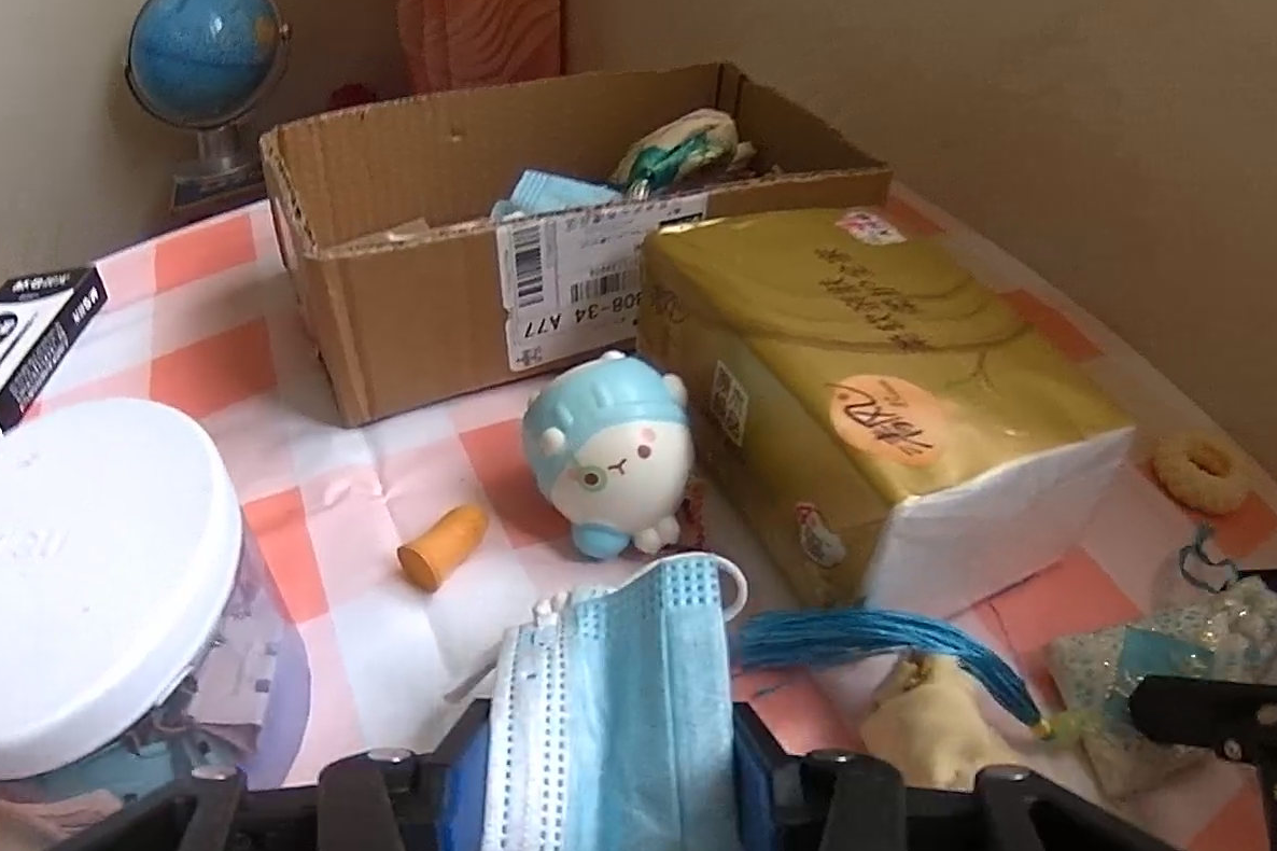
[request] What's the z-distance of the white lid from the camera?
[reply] The distance between the camera and the white lid comes out to 0.134 m.
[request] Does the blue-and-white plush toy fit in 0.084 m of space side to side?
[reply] Yes.
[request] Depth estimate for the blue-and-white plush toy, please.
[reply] In camera coordinates, the blue-and-white plush toy has a depth of 0.207 m.
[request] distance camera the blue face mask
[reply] The z-distance from the camera to the blue face mask is 0.123 m.
